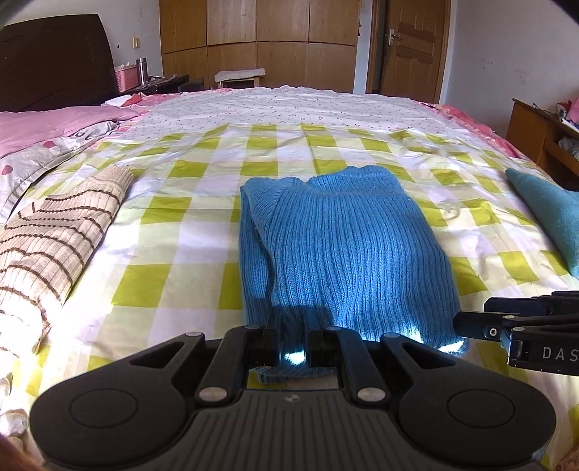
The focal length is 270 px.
**Question:** Report the depth value at the surface at (496, 266). Round it.
**Answer:** Approximately 0.27 metres.

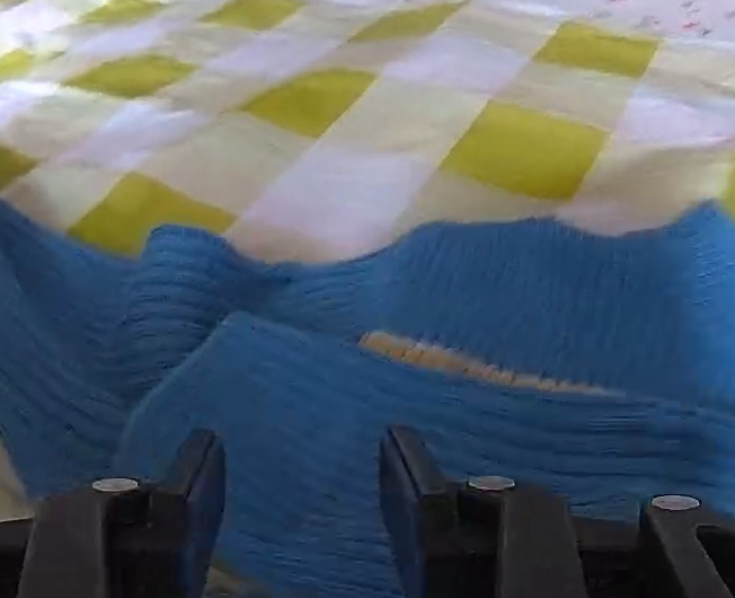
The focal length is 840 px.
**Question:** Report the depth value at the surface at (346, 394). Round it.
**Answer:** Approximately 0.22 metres.

